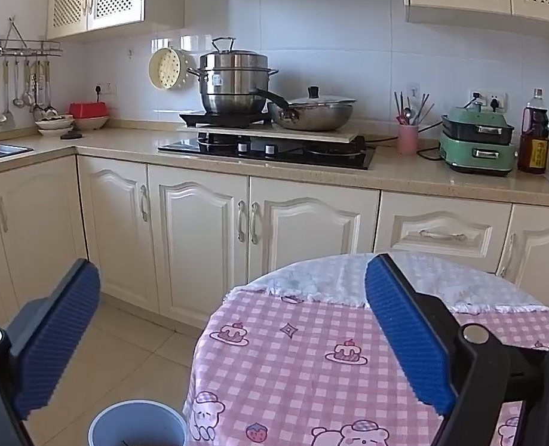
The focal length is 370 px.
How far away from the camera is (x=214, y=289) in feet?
4.44

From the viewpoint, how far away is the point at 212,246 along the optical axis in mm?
1287

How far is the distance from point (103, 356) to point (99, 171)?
2.518 feet

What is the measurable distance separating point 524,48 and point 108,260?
2025 millimetres

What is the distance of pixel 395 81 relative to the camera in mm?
1390

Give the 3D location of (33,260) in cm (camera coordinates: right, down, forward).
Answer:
(-96.4, 19.3, 126.8)

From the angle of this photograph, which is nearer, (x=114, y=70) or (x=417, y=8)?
(x=417, y=8)

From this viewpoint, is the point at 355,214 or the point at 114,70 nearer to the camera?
the point at 355,214

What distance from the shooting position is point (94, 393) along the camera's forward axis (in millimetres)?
1127

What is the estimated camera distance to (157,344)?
4.750ft

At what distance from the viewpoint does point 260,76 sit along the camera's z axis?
133.5cm

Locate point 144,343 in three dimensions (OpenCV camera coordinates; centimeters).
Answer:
(-53.0, 52.7, 144.2)

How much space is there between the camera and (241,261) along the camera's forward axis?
1.26 metres

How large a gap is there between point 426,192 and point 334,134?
386 mm

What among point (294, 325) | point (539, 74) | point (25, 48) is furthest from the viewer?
point (25, 48)

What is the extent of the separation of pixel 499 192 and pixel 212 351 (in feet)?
2.83

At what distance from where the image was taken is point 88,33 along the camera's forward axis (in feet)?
5.04

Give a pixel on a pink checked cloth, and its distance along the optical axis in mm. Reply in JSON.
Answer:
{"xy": [326, 364], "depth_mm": 449}
